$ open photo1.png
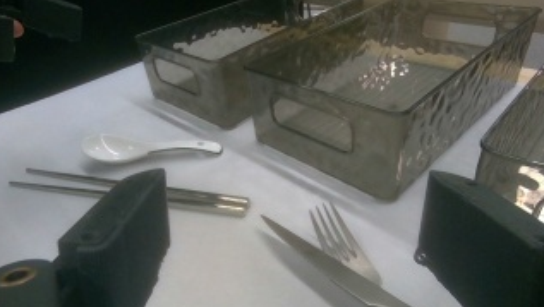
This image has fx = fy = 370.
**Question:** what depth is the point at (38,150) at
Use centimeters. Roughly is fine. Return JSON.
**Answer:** {"result_cm": 39}

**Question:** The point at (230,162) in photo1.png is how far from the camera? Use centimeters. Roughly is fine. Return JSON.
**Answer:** {"result_cm": 34}

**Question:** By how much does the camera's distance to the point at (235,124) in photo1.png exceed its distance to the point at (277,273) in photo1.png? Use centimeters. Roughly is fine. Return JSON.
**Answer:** {"result_cm": 16}

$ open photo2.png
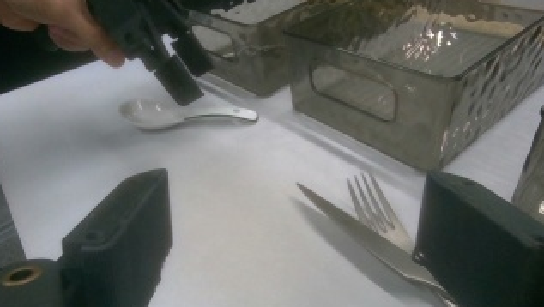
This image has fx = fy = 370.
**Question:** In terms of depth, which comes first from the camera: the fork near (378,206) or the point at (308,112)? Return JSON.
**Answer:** {"result": "fork near (378,206)"}

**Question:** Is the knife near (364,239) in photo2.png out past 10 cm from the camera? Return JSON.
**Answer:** {"result": true}

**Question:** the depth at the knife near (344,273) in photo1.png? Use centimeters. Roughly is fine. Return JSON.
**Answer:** {"result_cm": 22}

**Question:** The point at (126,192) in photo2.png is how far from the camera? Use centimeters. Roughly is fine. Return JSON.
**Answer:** {"result_cm": 8}

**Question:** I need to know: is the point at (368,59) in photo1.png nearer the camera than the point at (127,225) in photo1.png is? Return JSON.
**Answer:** {"result": false}

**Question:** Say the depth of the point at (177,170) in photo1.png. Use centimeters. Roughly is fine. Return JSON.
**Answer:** {"result_cm": 34}

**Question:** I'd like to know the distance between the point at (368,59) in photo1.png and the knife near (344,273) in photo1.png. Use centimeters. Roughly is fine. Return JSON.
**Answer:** {"result_cm": 31}

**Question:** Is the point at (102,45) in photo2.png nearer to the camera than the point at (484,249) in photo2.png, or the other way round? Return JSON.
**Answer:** {"result": "point at (484,249) in photo2.png"}

